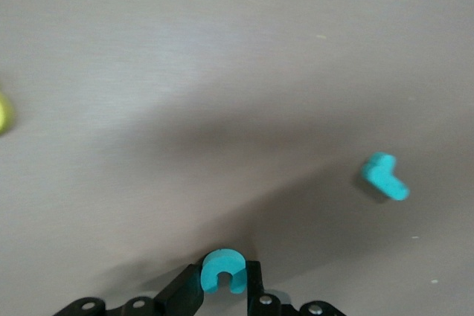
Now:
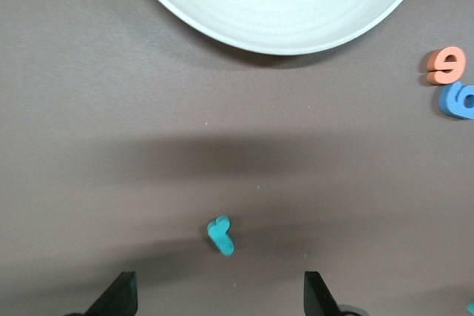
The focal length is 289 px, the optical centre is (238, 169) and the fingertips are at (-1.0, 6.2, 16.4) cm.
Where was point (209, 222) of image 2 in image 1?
[363, 165]
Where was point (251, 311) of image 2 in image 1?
[446, 265]
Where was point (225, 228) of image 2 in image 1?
[390, 167]
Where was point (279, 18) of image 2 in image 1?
out of view
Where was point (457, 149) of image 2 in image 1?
out of view
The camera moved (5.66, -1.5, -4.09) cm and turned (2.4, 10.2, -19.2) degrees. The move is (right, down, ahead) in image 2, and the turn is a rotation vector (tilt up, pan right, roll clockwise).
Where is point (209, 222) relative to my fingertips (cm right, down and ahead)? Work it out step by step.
Match in image 1: (363, 165)
Lens distortion: small
Corrected for the turn = (363, 165) rotated by (-2.4, -10.2, 19.2) degrees = (300, 208)
Shift in x = 300 − 209 = 91 px
Pixels from centre = 300 − 238 = 62 px
Depth = (focal length × move right − pixels from centre × move ahead) ÷ shift = (289 × 5.66 − 62 × (-4.09)) ÷ 91 = (1635.74 − (-253.58)) ÷ 91 = 1889.32 ÷ 91 = 20.8 cm
Right of the camera = (x − centre x) × depth ÷ focal length = (209 − 238) × 20.8 ÷ 289 = -2.1 cm
Down from the camera = (y − centre y) × depth ÷ focal length = (222 − 169) × 20.8 ÷ 289 = 3.8 cm
Offset = (right, down, depth) − fingertips = (-2.1, 3.8, 20.8) − (-1.0, 6.2, 16.4) = (-1.1, -2.4, 4.4) cm
If I closed now, would that point be between the fingertips? no
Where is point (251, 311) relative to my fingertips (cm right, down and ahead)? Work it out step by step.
Match in image 1: (446, 265)
Lens distortion: small
Corrected for the turn = (446, 265) rotated by (-2.4, -10.2, 19.2) degrees = (340, 320)
Shift in x = 340 − 251 = 89 px
Pixels from centre = 340 − 238 = 102 px
Depth = (focal length × move right − pixels from centre × move ahead) ÷ shift = (289 × 5.66 − 102 × (-4.09)) ÷ 89 = (1635.74 − (-417.18)) ÷ 89 = 2052.92 ÷ 89 = 23.1 cm
Right of the camera ≈ 1.0 cm
Down from the camera ≈ 11.5 cm
Offset = (right, down, depth) − fingertips = (1.0, 11.5, 23.1) − (-1.0, 6.2, 16.4) = (2.0, 5.3, 6.7) cm
If I closed now, would that point be between the fingertips? no
